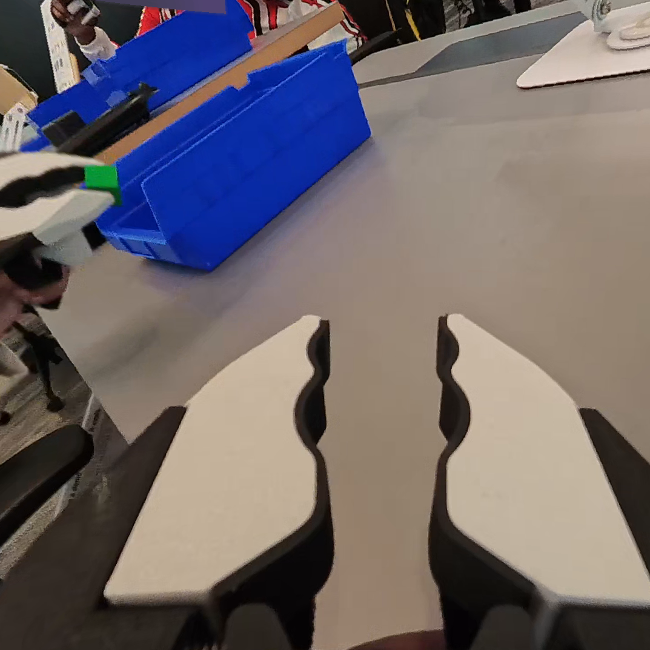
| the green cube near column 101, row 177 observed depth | 373 mm |
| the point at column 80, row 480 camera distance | 1625 mm |
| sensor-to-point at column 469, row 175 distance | 406 mm |
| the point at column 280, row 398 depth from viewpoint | 96 mm |
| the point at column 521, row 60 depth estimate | 561 mm |
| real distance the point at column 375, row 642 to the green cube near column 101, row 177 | 345 mm |
